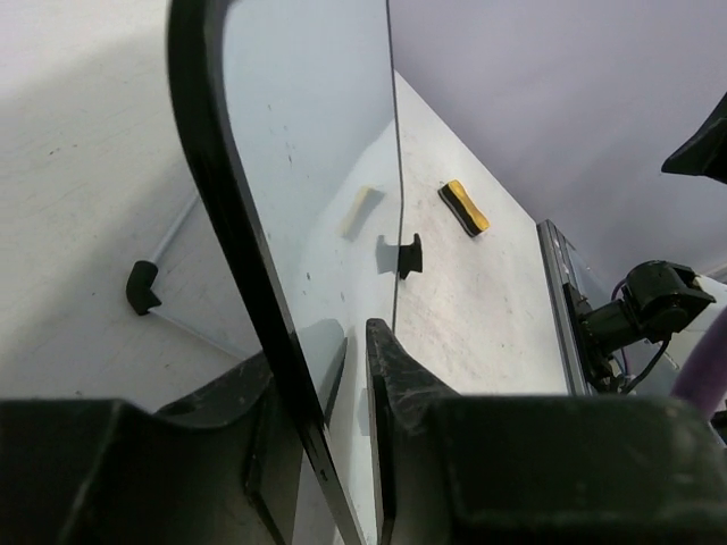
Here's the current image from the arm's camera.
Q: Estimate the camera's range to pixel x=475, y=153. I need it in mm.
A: About 800 mm.
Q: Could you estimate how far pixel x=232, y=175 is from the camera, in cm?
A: About 6.4 cm.
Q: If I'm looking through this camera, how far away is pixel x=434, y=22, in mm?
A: About 694 mm.
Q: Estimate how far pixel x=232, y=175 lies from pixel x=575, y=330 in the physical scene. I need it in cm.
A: About 63.4 cm.
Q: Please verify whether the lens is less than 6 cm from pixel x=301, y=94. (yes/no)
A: No.
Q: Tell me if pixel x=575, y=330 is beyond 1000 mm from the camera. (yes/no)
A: No.
